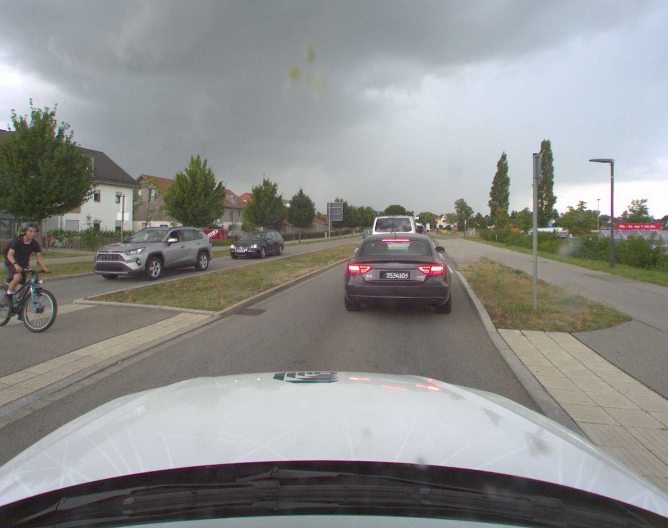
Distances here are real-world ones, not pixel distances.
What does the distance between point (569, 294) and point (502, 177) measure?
233 feet

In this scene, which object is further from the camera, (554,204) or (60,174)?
(554,204)

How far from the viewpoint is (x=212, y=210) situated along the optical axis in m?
26.1

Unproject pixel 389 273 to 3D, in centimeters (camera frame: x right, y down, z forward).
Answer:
(84, 13, 630)

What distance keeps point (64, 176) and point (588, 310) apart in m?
17.9

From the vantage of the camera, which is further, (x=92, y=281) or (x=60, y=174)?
(x=60, y=174)

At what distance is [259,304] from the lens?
26.2 ft

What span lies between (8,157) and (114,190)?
2422 centimetres

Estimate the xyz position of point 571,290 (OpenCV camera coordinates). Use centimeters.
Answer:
(505, 52, 896)

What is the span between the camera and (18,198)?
14300 mm

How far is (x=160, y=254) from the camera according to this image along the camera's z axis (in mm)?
11603

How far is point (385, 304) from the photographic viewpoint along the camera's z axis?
6311mm

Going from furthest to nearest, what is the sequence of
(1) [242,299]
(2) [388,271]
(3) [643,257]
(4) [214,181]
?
1. (4) [214,181]
2. (3) [643,257]
3. (1) [242,299]
4. (2) [388,271]

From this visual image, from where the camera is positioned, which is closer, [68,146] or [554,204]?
[68,146]

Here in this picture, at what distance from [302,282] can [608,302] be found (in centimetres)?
675

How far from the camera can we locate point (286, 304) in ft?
25.9

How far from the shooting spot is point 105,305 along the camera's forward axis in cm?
735

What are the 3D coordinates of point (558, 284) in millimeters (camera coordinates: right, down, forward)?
(5594, 456, 10495)

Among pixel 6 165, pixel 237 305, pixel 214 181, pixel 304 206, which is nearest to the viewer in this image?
pixel 237 305

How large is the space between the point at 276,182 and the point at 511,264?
27.1 meters

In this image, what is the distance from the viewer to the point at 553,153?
7029 cm

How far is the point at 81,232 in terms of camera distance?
28.9 m

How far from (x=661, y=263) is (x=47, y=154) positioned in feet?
90.4
